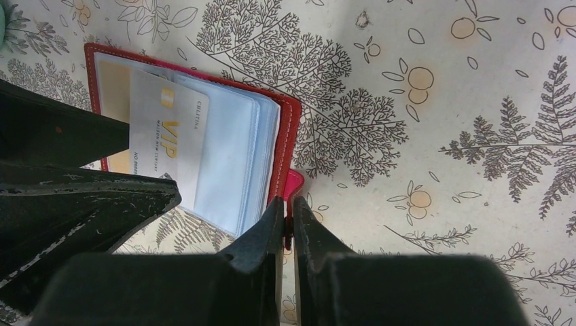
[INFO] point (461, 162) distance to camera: 5.4 inches.
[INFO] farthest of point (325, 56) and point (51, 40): Point (51, 40).
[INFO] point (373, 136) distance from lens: 5.8 inches.
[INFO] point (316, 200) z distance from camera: 6.9 inches.
